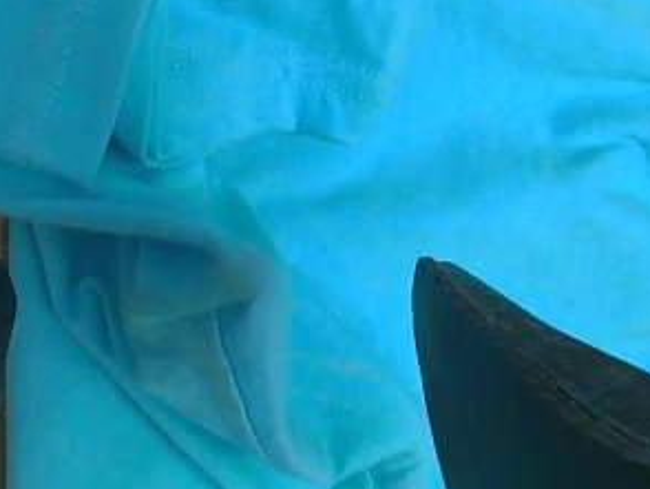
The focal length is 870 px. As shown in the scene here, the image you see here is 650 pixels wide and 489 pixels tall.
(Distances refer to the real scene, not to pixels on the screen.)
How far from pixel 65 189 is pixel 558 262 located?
0.516ft

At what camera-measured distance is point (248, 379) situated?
0.179 metres

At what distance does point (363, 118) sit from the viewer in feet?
0.708

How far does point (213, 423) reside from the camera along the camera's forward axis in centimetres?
19.3

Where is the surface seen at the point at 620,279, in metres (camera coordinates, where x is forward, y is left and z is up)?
(0.280, -0.091, -0.011)

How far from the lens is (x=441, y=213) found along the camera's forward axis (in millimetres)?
246

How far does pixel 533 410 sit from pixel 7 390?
0.139 m

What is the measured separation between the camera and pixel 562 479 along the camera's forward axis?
0.087 meters

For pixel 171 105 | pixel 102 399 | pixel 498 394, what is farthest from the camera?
pixel 102 399

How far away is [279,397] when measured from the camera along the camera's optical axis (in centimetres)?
18.4

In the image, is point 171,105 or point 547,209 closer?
point 171,105

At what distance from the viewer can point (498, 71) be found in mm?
249

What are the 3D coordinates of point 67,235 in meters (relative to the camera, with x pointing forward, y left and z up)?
(0.186, 0.057, 0.002)

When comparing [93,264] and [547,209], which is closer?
[93,264]

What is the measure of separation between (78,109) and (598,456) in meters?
0.112

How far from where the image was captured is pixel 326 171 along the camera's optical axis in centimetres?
23.0

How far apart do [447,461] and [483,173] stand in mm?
129

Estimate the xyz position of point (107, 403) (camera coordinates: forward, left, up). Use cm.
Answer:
(20.7, 5.2, -3.8)

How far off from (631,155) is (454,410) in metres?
0.163

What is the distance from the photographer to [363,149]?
23.4 cm

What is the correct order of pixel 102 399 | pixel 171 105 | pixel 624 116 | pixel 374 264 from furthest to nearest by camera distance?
pixel 624 116 > pixel 374 264 > pixel 102 399 > pixel 171 105

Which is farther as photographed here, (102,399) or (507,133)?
(507,133)

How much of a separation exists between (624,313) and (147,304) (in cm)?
17.4
